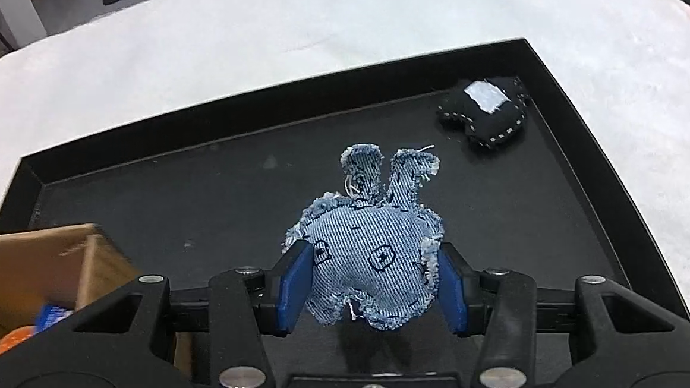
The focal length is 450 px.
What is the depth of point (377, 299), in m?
0.119
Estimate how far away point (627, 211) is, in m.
0.193
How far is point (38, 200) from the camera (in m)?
0.275
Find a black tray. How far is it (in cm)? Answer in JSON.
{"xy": [201, 191], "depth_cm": 26.2}
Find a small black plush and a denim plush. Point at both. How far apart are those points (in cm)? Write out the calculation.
Small black plush: pixel (488, 107), depth ≈ 25.9 cm
Denim plush: pixel (373, 244), depth ≈ 12.3 cm
Offset in the image plane ≈ 8.5 cm
Depth offset = 25.9 - 12.3 = 13.6 cm
Total distance = sqrt(offset in the image plane^2 + depth offset^2) = sqrt(8.5^2 + 13.6^2) = 16.0 cm
